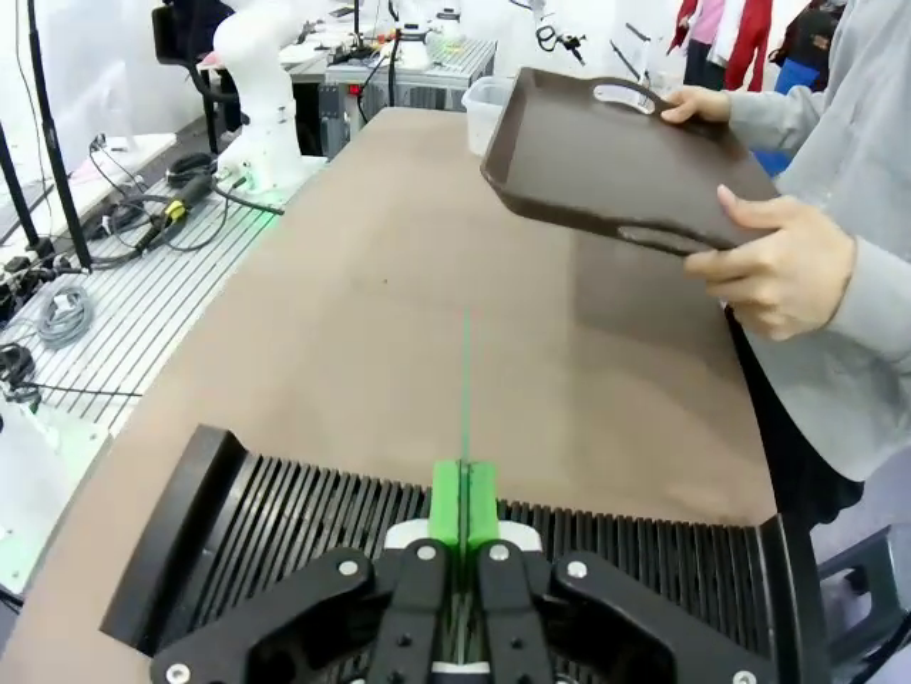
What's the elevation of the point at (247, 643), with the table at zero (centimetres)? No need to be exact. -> Its height is 26cm.
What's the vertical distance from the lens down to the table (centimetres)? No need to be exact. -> The camera is at 35cm.
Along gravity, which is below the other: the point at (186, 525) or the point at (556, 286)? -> It's the point at (556, 286).
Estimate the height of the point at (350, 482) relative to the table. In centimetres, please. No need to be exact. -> It's 2cm up.
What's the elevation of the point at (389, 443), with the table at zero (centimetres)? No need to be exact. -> Its height is 0cm.
